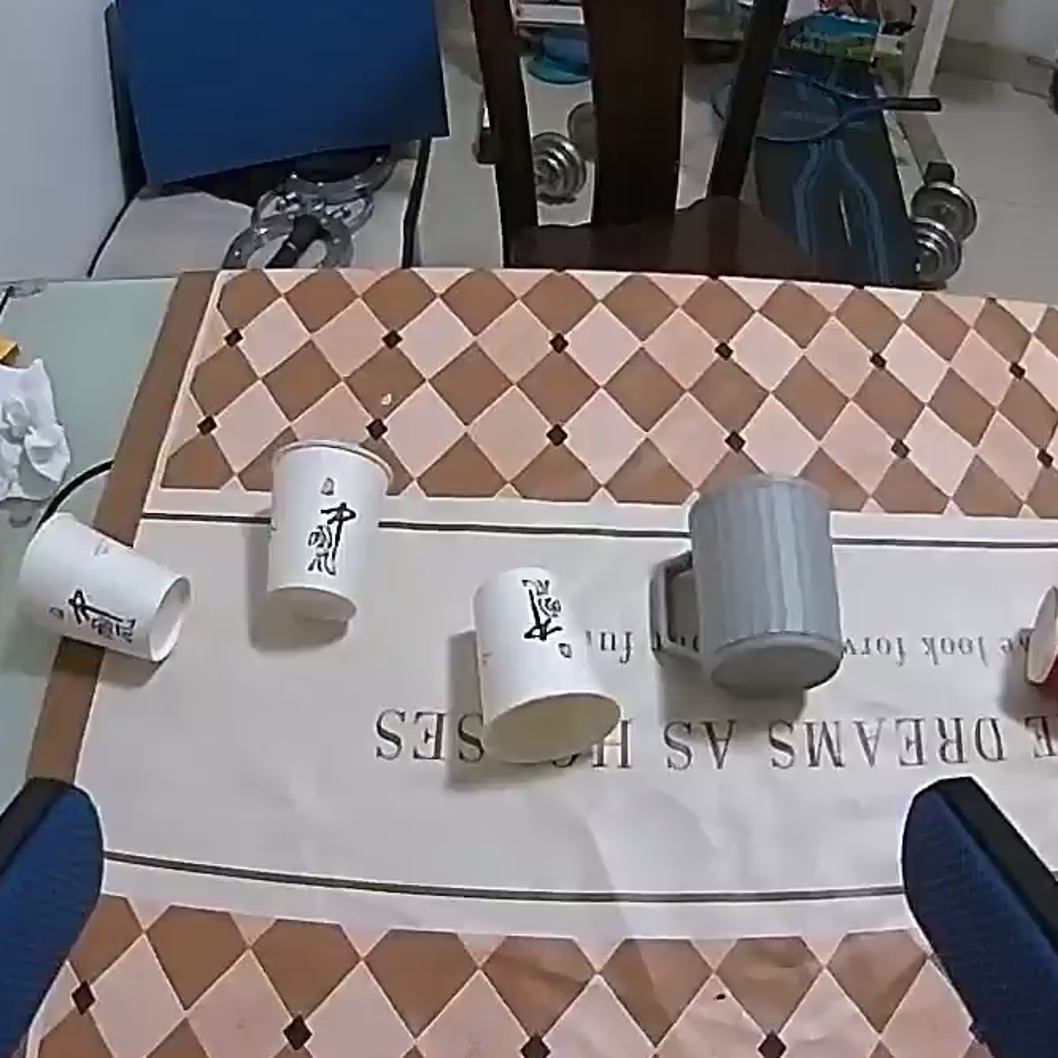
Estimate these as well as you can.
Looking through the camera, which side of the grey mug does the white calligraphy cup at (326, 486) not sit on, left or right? Right.
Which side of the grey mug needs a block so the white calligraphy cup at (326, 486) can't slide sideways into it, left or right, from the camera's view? Left.
